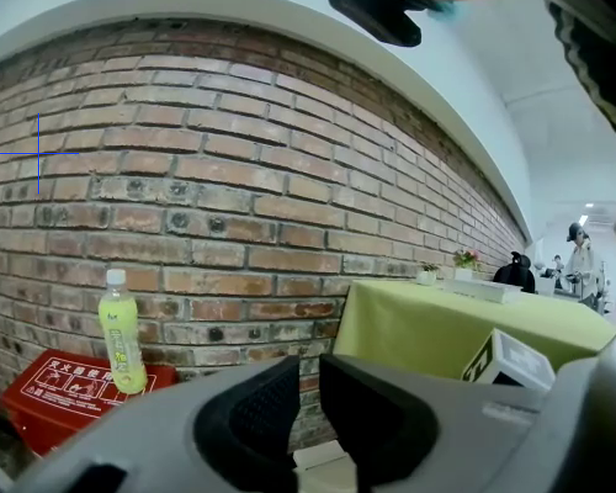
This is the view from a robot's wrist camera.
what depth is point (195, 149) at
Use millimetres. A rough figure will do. 338mm
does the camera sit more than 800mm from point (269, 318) no
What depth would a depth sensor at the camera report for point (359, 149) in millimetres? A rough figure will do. 509mm
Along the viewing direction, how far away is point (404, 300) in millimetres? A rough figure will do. 326mm
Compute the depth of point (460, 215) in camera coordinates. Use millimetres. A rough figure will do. 771mm
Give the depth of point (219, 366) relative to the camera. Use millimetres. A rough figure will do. 351mm
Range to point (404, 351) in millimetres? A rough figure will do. 297mm
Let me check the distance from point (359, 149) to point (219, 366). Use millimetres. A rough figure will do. 678mm
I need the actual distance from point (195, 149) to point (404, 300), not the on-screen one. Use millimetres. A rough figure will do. 523mm
